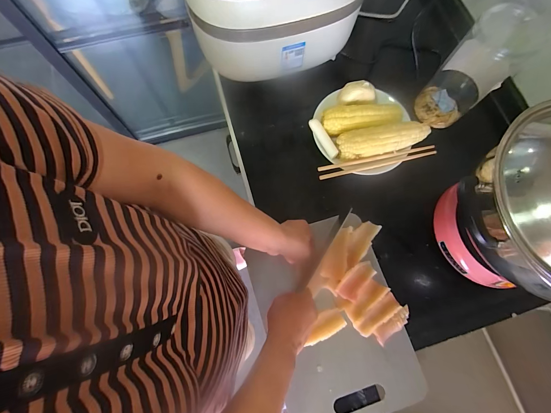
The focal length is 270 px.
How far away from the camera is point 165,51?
132.4 cm

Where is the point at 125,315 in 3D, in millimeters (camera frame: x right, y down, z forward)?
(-110, 80, 197)

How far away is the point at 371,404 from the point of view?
0.435 m

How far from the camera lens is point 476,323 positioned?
0.467m

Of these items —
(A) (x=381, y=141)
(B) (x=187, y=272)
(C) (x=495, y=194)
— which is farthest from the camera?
(A) (x=381, y=141)

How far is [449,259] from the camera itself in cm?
47.8

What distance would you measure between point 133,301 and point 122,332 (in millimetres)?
21

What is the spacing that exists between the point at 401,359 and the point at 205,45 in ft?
2.108

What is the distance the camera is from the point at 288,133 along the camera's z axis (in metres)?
0.572

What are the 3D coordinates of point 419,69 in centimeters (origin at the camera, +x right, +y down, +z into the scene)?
(35.7, -34.0, 66.8)

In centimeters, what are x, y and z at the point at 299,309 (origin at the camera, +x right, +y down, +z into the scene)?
(3.3, 14.3, 37.4)

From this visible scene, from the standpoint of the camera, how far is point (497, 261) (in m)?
0.390

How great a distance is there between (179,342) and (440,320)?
44.9cm

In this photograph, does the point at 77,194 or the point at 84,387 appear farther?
the point at 77,194

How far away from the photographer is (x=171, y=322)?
246 mm

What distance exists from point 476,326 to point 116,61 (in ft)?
5.629

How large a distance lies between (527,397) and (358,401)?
528 mm

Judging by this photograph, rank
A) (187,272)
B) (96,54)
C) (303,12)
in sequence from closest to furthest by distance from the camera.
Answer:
(187,272), (303,12), (96,54)

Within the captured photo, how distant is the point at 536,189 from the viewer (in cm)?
36.1

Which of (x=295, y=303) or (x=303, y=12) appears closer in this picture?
(x=295, y=303)

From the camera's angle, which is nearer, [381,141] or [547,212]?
[547,212]

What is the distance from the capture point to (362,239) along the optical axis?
1.617ft

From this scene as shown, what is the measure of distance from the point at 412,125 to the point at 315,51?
23.6 cm
